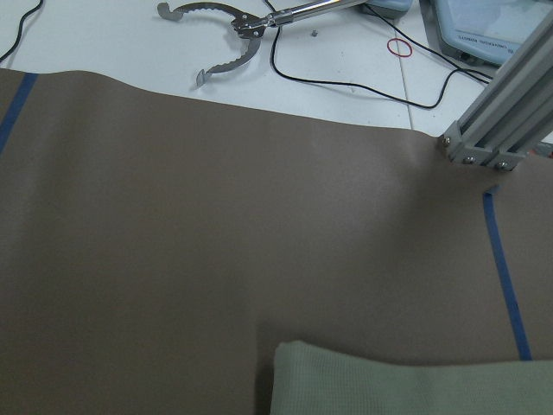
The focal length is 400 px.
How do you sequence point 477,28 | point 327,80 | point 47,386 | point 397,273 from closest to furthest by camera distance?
point 47,386, point 397,273, point 327,80, point 477,28

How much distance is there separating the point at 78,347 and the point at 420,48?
0.625 m

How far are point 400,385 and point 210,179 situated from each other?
0.199m

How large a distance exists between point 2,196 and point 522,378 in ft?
1.261

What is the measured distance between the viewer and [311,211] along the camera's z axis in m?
0.317

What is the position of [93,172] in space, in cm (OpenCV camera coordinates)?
(-13.6, -2.8, 29.8)

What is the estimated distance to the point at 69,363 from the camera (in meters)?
0.234

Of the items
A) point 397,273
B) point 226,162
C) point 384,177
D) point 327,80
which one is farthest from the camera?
point 327,80

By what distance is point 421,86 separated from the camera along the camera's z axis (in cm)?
59.1

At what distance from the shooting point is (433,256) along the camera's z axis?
319 millimetres

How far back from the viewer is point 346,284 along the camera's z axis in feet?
0.958

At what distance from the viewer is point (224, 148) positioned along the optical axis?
0.332 metres

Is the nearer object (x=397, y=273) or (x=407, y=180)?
(x=397, y=273)

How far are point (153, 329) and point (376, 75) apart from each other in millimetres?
483

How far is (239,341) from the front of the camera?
25.8 cm

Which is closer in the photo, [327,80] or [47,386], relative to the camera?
[47,386]

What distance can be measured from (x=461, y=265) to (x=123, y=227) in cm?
25.9

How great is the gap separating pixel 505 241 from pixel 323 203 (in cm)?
16.0

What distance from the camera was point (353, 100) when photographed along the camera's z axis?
1.806ft

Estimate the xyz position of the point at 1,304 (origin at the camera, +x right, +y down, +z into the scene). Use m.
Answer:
(-0.167, 0.057, 0.242)

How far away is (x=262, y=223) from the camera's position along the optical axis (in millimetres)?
304

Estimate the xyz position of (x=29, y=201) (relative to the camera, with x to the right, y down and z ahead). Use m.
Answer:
(-0.171, -0.006, 0.278)

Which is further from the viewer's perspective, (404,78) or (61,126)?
(404,78)
